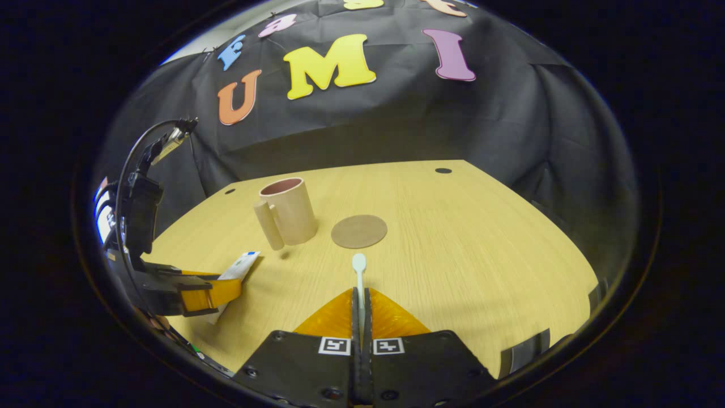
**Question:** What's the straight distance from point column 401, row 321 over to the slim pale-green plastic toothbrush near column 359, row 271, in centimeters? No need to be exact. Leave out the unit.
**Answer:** 7

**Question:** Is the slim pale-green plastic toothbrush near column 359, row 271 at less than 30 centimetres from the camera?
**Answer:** Yes.

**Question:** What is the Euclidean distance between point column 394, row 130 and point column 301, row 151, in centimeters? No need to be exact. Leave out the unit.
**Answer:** 37

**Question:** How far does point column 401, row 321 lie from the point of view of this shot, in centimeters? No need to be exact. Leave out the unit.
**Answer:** 9

